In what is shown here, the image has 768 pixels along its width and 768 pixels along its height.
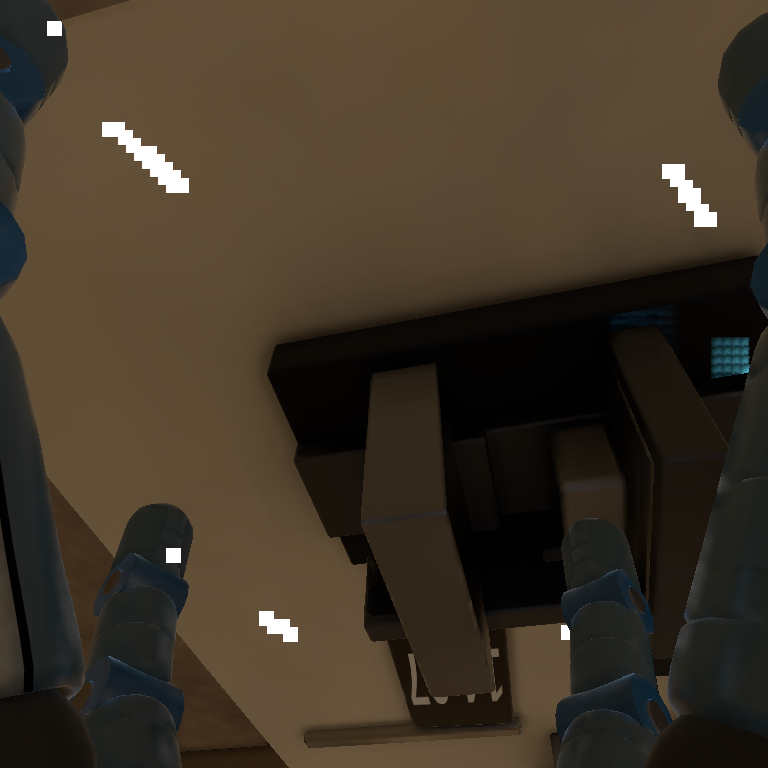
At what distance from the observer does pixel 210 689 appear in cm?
206.8

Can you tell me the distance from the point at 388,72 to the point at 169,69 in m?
0.073

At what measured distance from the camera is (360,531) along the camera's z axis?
30.1cm

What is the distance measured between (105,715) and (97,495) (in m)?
0.252

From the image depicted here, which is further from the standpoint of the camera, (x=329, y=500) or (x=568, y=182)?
(x=329, y=500)

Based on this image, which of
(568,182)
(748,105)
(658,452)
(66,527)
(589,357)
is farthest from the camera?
(66,527)

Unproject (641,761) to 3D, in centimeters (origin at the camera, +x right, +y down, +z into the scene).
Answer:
(4.5, 6.5, 10.8)

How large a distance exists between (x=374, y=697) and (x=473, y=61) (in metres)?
0.447

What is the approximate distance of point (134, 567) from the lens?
15.0 cm

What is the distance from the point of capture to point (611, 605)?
0.478 feet

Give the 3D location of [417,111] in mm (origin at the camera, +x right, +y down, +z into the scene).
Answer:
(11, -93, 212)

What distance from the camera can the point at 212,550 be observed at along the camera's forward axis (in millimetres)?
370

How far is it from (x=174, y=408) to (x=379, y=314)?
113 mm

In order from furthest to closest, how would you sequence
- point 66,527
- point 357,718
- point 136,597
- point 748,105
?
point 66,527 → point 357,718 → point 136,597 → point 748,105

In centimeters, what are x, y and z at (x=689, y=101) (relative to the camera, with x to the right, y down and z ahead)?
(10.2, -9.4, 20.8)

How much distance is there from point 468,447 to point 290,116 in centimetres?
14.2

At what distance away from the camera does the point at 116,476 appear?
1.086 feet

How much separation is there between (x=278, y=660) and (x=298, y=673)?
0.89 inches

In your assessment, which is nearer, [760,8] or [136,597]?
[136,597]

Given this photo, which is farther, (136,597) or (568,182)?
(568,182)

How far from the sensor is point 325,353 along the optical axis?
258 millimetres

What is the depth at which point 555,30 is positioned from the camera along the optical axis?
7.71 inches

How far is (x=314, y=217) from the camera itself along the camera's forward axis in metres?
0.237
